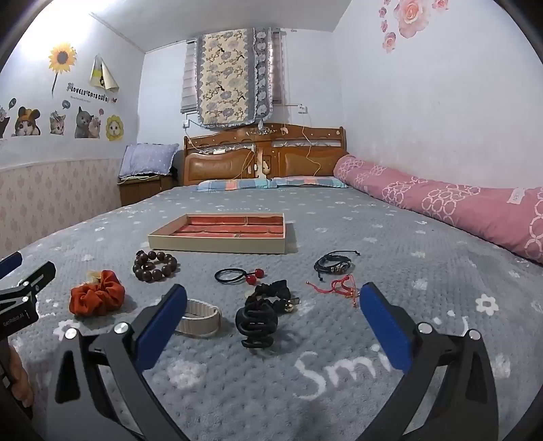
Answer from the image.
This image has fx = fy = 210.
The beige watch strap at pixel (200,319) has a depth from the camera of 0.196 m.
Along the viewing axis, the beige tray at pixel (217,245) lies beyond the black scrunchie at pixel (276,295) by 0.162 m.
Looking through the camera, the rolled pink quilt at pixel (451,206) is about 0.537 m away.
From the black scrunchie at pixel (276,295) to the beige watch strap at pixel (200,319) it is 0.115 m.
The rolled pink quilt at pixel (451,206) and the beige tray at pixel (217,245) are 0.770 m apart.
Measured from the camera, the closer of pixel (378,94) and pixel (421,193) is pixel (421,193).
